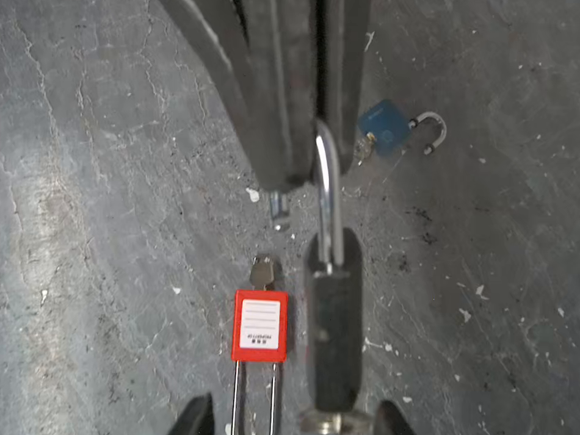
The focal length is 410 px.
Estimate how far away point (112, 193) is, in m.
0.320
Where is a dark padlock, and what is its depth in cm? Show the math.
Location: (333, 281)
Edges: (333, 265), (334, 412)
Size in the image = sqrt((334 - 333)^2 + (412 - 265)^2) = 147 px
True size: about 3.0 cm
Depth = focal length * true size / size in the image = 410 * 3.0 / 147 = 8.4 cm
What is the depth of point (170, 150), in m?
0.337
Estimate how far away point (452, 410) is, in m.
0.319
